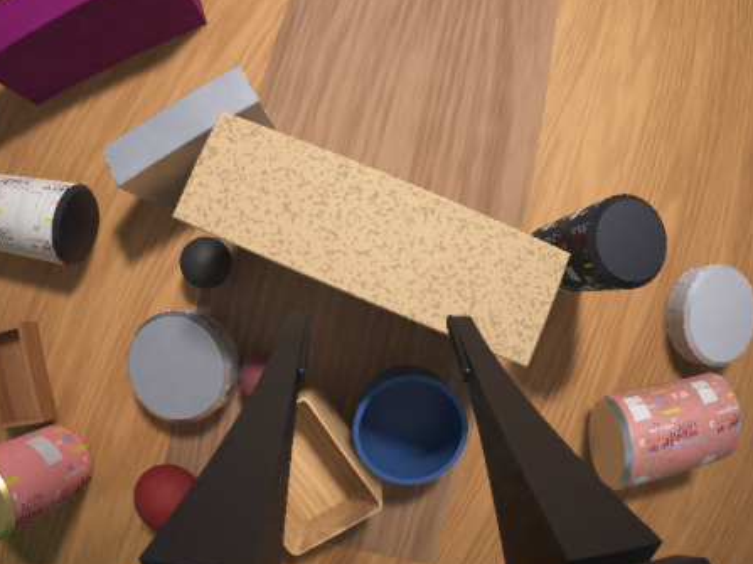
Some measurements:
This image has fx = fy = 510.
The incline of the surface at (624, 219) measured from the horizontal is 0 deg.
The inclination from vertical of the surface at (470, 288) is 90 deg.
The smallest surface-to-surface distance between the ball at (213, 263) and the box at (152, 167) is 41 millimetres.
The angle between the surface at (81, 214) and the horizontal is 90 deg.
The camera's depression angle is 88 deg.
